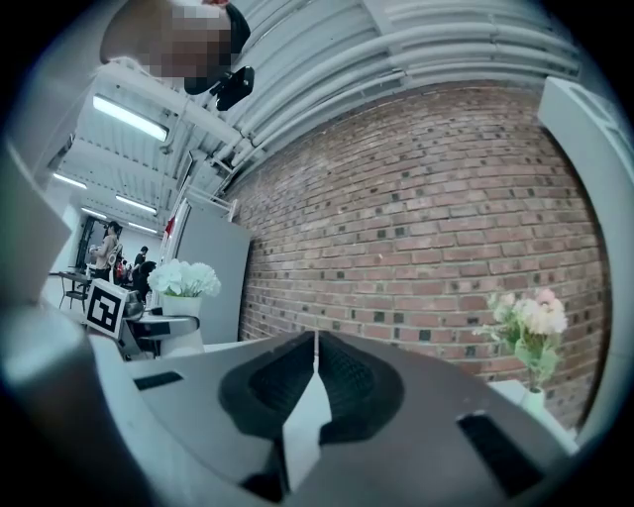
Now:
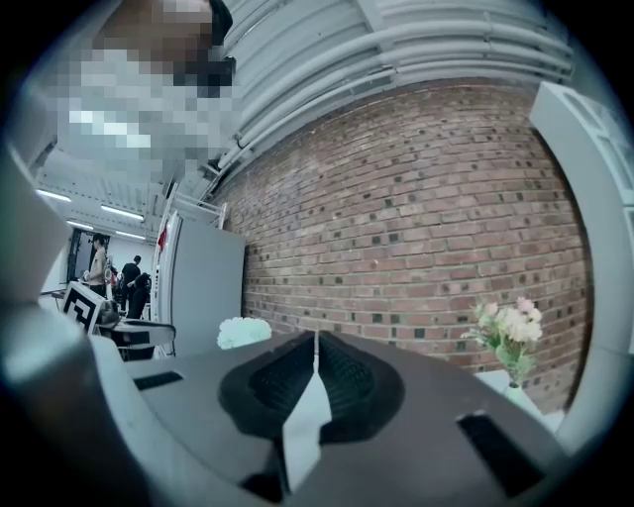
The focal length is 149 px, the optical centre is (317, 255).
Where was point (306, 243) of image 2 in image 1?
[310, 237]
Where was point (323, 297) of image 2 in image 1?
[323, 292]
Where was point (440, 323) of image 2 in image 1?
[448, 324]
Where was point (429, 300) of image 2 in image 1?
[436, 298]
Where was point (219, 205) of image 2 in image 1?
[230, 201]
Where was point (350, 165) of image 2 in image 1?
[358, 162]
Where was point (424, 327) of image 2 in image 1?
[430, 328]
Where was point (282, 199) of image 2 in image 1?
[290, 195]
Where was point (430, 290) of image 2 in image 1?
[438, 288]
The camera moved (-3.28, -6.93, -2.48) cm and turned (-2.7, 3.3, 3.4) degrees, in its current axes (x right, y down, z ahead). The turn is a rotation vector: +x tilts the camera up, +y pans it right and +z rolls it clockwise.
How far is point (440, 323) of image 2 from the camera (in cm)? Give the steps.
In image 1: (448, 324)
Lens distortion: too large to triangulate
Depth by eye ≈ 46.0 cm
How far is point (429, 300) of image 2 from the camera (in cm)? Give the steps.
In image 1: (436, 298)
Lens distortion: too large to triangulate
Depth by eye ≈ 50.2 cm
